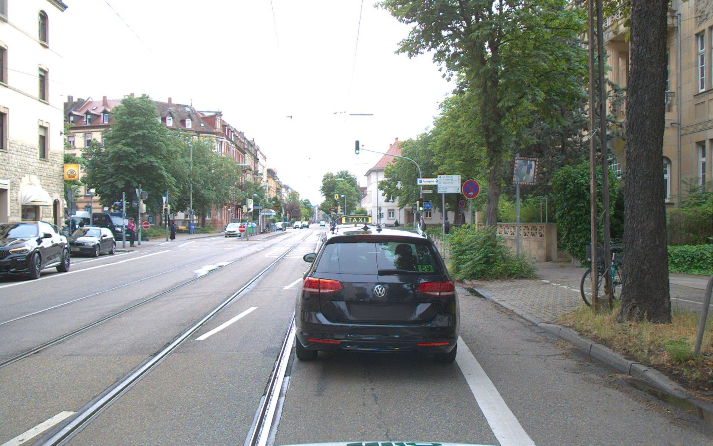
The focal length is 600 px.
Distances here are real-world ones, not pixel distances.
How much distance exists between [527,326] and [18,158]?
3395cm

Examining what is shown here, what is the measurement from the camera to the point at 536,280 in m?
16.1

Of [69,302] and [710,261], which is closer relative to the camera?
[69,302]

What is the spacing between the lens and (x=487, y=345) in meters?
7.78

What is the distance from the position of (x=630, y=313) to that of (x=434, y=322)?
3965 millimetres

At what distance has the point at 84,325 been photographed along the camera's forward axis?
29.8 ft

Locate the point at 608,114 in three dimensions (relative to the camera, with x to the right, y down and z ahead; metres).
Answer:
(3.85, -1.57, 9.40)

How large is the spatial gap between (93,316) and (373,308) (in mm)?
6392

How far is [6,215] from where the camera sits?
33.4m

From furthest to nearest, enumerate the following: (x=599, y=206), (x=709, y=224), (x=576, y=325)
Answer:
1. (x=709, y=224)
2. (x=599, y=206)
3. (x=576, y=325)

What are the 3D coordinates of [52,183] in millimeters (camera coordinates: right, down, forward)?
(-20060, -2225, 38773)

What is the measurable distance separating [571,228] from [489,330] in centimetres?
1177

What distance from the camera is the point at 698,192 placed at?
21921mm

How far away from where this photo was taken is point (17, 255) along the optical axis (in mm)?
17052

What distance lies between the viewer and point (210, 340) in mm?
7846

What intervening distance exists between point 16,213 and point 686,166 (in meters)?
34.3

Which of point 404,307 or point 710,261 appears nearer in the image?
point 404,307

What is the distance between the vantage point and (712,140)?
2254 cm

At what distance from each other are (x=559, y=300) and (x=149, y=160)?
50.8m

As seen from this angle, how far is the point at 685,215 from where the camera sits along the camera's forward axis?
21200 mm

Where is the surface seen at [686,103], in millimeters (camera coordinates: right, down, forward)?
(12974, -4405, 23986)

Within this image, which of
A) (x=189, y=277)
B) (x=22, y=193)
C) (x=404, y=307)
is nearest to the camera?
(x=404, y=307)

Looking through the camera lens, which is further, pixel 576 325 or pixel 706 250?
pixel 706 250
